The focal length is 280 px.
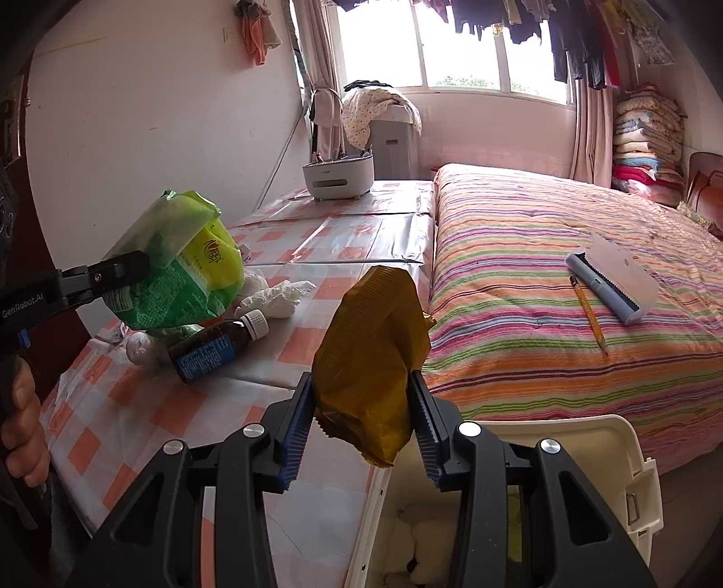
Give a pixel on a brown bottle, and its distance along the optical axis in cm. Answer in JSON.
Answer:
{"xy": [217, 346], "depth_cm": 24.9}

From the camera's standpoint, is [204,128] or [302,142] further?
[302,142]

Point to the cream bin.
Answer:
(632, 457)

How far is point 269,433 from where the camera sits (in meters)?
0.076

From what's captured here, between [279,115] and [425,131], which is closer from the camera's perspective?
[279,115]

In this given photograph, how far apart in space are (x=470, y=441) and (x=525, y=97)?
9.684 ft

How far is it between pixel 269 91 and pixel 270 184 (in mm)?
526

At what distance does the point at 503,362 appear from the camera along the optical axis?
0.237 m

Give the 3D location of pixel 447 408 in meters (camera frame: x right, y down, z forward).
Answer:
(0.030, 0.035, 0.090)

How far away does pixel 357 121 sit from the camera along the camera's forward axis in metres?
1.703

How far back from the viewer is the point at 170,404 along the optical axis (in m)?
0.227

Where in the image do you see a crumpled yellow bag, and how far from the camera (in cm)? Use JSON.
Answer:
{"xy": [373, 358], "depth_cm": 10.4}

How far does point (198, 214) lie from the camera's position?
0.156 meters

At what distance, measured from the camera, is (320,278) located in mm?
402

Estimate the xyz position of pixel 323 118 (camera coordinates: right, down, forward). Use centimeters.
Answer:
(-22.3, -111.8, 136.0)

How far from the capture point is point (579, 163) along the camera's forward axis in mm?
1721

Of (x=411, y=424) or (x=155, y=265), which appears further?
(x=155, y=265)

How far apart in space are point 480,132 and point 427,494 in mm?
2766

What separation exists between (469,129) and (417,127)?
0.661m

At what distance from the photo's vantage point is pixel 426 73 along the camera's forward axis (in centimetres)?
181.5

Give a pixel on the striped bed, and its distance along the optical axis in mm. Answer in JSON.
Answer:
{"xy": [565, 272], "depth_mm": 327}

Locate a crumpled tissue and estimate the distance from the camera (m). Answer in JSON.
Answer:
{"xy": [276, 296], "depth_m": 0.300}
